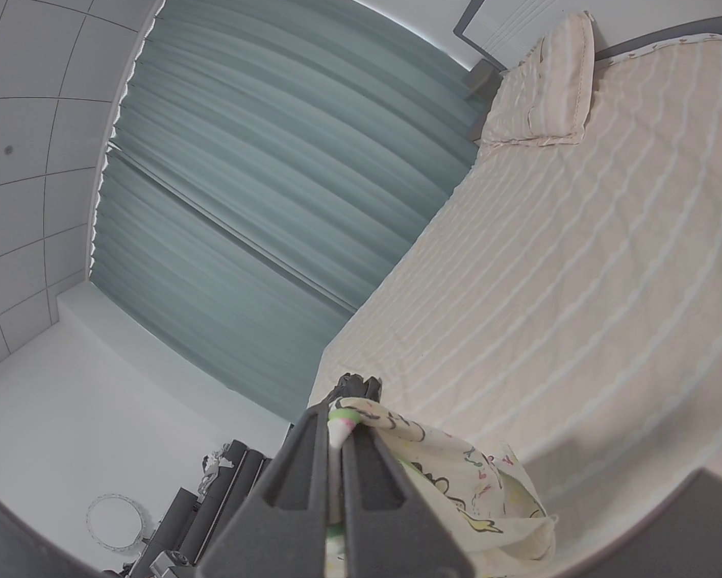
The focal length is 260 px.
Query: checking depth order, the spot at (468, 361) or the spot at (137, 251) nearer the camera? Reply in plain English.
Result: The nearer one is the spot at (468, 361).
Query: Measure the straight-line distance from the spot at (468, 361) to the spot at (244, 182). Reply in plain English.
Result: Around 168 cm, point to point.
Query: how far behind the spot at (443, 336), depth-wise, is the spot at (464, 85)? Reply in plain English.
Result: 60 cm.
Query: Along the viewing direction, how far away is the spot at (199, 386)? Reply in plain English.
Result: Approximately 226 cm.
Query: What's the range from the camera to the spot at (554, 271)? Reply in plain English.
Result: I'd say 46 cm.
